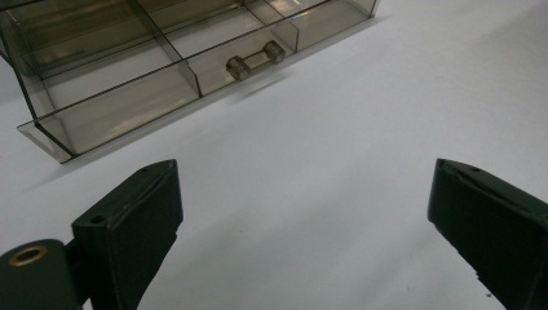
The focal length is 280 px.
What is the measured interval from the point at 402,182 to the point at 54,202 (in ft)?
0.564

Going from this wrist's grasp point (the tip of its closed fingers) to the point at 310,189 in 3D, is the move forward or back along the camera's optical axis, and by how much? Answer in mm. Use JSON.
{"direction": "forward", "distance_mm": 27}

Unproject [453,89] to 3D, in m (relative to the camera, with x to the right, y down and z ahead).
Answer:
(0.115, -0.042, 0.179)

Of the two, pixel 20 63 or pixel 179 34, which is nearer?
pixel 20 63

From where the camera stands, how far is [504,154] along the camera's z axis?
0.499 ft

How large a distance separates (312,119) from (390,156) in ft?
0.158

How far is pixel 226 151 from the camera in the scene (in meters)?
0.152

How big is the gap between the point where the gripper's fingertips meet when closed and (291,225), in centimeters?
3.0

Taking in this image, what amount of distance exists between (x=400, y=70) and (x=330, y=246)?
130 millimetres

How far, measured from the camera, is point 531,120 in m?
0.165

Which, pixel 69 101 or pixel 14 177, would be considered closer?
pixel 14 177

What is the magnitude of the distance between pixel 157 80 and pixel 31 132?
5.7 centimetres

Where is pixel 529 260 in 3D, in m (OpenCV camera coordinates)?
(0.055, 0.023, 0.061)

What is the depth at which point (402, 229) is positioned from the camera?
130mm

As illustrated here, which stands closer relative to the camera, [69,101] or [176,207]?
[176,207]

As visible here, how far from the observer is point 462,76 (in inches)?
7.29

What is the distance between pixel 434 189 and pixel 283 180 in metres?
0.071

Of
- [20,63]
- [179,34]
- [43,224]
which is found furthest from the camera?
[179,34]

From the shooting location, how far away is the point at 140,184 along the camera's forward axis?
7.0cm

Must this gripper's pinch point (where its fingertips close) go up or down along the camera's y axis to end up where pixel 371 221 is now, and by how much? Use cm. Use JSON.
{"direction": "down", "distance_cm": 2.4}

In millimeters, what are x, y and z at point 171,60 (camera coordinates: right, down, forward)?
(-70, -64, 189)

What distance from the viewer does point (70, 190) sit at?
0.453 feet

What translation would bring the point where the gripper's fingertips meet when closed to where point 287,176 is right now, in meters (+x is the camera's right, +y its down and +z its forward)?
(-0.003, 0.003, 0.030)

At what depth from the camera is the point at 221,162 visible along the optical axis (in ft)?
0.486

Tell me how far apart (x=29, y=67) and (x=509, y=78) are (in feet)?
1.000

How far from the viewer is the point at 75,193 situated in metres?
0.137

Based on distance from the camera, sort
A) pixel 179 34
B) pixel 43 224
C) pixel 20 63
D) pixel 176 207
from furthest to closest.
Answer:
pixel 179 34, pixel 20 63, pixel 43 224, pixel 176 207
